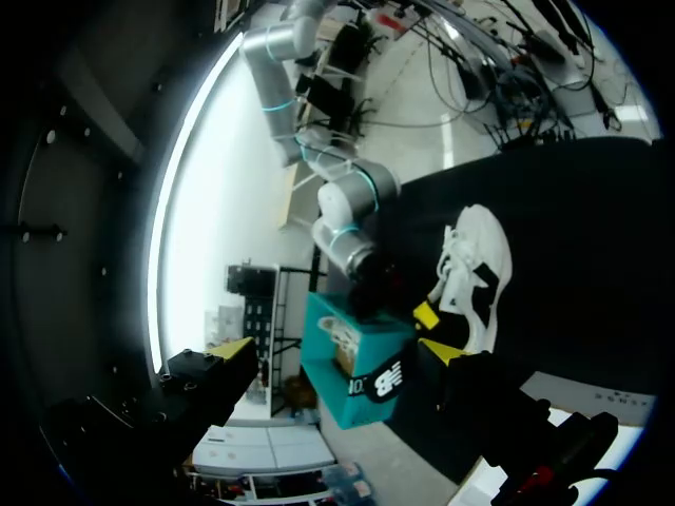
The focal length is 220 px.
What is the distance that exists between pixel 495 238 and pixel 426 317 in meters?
0.178

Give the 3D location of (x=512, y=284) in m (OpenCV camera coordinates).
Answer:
(0.296, 0.043, 0.293)

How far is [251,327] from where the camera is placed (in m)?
2.746

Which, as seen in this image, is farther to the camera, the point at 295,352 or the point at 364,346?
the point at 295,352

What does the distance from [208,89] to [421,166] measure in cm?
346.2

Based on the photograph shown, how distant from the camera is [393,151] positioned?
1.988 meters

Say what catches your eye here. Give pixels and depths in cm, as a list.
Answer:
- shoe box [385,383]: 29.2 cm

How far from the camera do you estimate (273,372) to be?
3.173m

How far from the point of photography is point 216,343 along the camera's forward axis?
9.372ft

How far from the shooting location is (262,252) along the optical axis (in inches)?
121.45

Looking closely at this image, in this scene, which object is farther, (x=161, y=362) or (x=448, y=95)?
(x=161, y=362)

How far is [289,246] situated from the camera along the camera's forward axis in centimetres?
326.3

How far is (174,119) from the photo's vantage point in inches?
83.52

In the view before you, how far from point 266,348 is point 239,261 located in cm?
127.9

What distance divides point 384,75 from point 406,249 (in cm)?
301.1

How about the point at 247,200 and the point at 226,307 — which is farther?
the point at 247,200

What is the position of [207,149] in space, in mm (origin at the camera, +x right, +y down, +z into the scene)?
(-1951, -1638, 2622)

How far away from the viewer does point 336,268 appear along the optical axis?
97.2 cm
